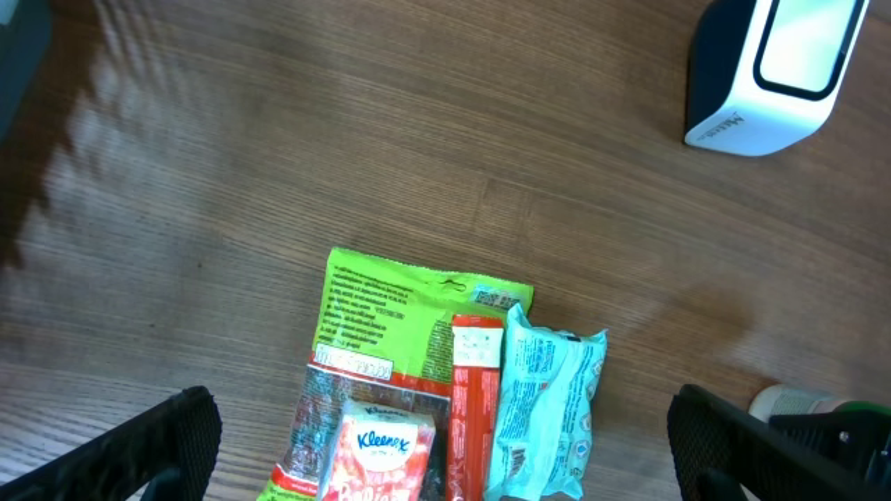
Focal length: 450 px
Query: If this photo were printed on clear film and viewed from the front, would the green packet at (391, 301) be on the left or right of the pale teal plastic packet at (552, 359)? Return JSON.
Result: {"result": "left"}
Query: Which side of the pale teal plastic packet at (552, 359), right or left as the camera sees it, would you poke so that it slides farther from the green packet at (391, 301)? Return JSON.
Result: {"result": "left"}
